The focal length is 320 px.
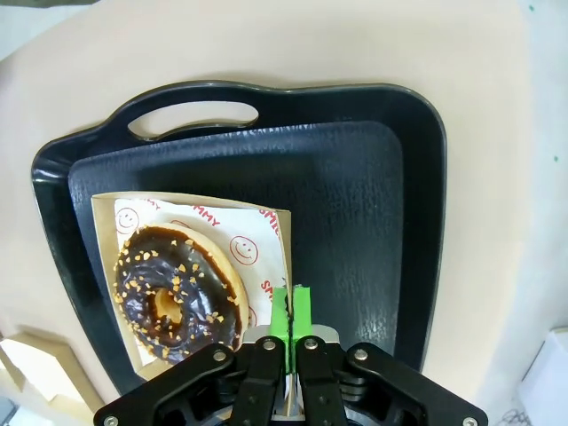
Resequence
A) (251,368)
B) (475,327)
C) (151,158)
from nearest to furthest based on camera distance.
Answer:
(251,368)
(151,158)
(475,327)

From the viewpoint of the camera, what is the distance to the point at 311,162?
190 mm

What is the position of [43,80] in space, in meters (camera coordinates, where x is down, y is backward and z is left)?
(-0.113, -0.189, 0.198)

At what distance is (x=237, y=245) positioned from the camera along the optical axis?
15.8cm

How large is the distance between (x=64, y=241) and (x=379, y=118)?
251 mm

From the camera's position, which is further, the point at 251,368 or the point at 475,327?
the point at 475,327

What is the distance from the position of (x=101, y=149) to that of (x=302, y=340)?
0.614 ft

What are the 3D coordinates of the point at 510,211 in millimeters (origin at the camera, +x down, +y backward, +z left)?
(-6, -186, -153)

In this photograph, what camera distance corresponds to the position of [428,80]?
165mm

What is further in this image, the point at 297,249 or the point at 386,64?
the point at 297,249

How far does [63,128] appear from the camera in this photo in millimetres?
202

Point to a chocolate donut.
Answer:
(174,292)

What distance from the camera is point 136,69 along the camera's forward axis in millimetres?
182

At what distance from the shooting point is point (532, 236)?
18.9 cm

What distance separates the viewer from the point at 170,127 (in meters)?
0.190

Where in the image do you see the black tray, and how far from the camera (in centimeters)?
(363, 187), 19.1 centimeters

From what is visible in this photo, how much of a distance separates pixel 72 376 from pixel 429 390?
0.393 meters

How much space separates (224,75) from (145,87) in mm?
57

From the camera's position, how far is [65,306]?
271mm
